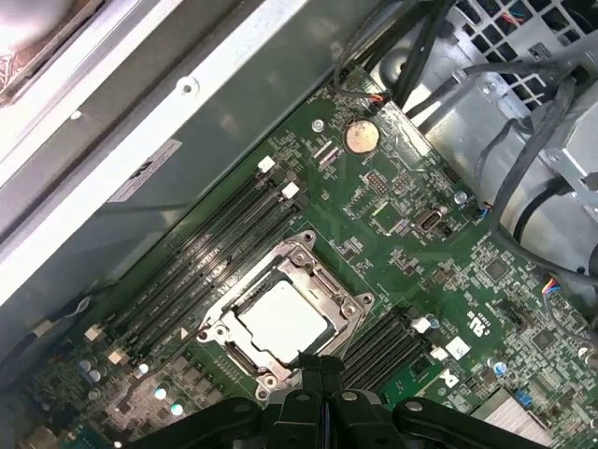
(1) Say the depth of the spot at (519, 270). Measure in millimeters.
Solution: 242 millimeters
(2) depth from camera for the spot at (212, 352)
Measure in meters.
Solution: 0.246 meters
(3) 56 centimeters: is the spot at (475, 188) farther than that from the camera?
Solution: No
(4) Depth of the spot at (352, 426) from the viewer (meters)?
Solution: 0.096 meters
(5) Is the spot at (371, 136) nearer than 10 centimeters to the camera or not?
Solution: No
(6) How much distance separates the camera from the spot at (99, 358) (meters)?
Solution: 0.245 meters
